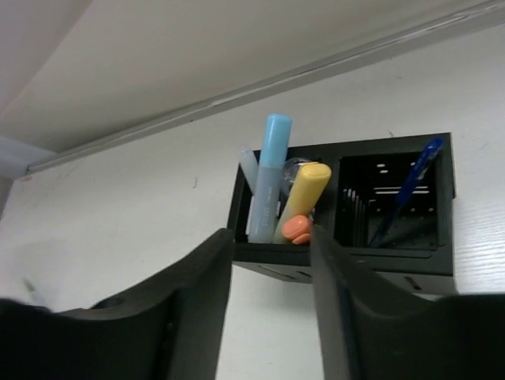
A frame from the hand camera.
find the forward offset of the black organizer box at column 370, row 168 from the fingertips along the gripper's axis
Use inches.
Approx. 5.1 in

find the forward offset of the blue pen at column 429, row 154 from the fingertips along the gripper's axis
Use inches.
Approx. 4.0 in

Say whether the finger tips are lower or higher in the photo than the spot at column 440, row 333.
Higher

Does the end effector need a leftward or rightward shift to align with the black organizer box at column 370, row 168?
Right

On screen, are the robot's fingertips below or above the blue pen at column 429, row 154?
Below

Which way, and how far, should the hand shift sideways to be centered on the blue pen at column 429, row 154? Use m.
Right by 0.111 m

